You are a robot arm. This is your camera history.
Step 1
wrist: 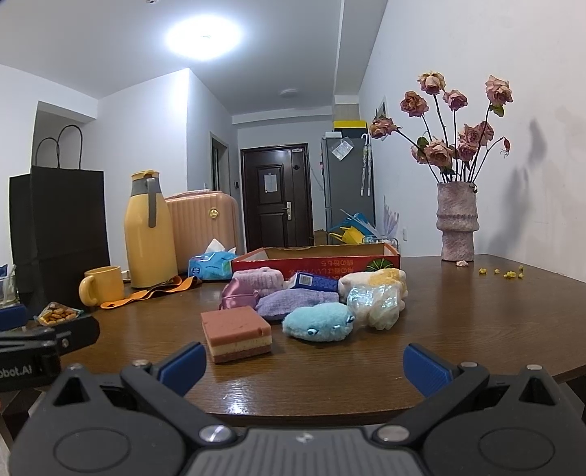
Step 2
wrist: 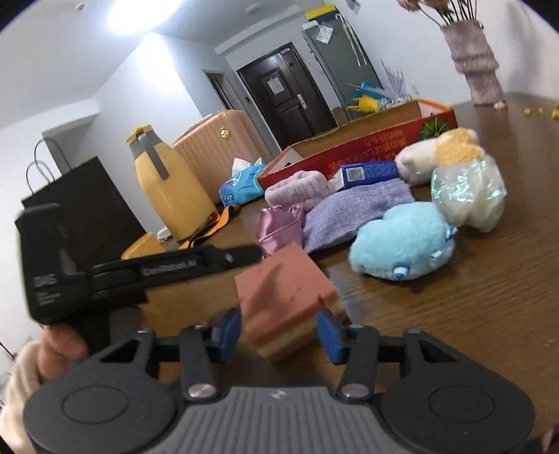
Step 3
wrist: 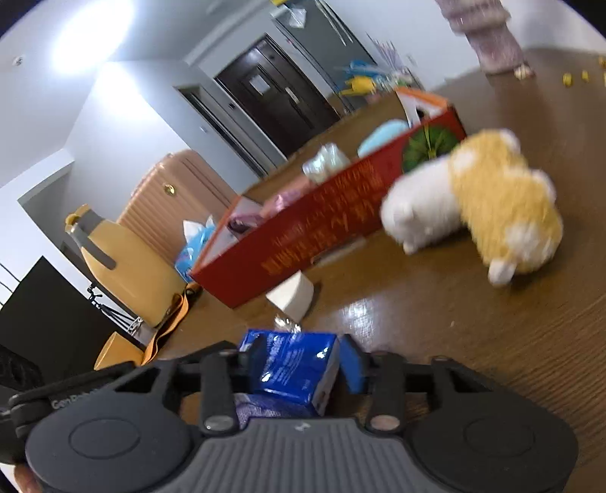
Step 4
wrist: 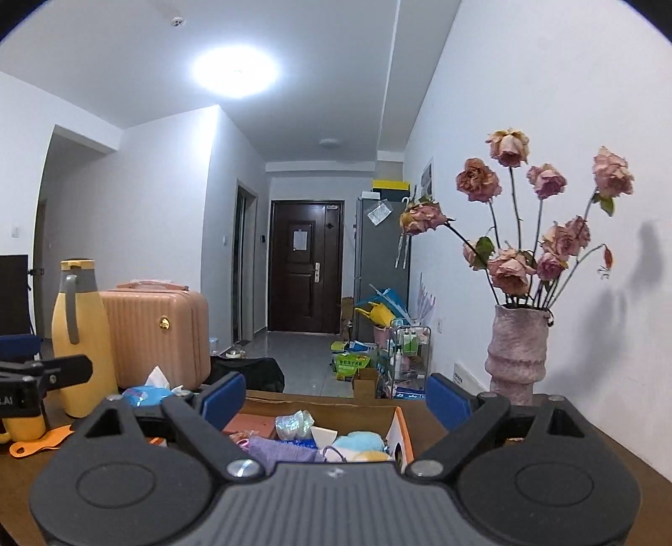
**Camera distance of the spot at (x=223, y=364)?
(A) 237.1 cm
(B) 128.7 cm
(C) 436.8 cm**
(B) 128.7 cm

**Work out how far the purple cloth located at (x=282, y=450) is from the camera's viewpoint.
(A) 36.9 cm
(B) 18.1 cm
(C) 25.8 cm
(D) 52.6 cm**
(A) 36.9 cm

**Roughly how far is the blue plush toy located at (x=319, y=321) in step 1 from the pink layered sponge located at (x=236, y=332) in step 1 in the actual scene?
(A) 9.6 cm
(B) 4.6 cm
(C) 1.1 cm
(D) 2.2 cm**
(A) 9.6 cm

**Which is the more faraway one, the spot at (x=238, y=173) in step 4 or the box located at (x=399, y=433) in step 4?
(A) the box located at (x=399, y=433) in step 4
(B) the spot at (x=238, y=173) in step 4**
(B) the spot at (x=238, y=173) in step 4

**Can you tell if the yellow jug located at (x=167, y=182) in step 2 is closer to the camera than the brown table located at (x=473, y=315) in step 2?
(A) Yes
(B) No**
(B) No

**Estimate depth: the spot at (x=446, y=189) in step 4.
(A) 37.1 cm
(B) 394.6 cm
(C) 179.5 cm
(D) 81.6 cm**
(C) 179.5 cm

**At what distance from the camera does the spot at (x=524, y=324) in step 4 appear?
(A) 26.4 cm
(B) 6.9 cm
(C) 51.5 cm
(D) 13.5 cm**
(C) 51.5 cm

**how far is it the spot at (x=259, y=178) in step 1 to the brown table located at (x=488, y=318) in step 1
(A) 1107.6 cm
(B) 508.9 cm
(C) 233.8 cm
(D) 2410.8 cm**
(B) 508.9 cm

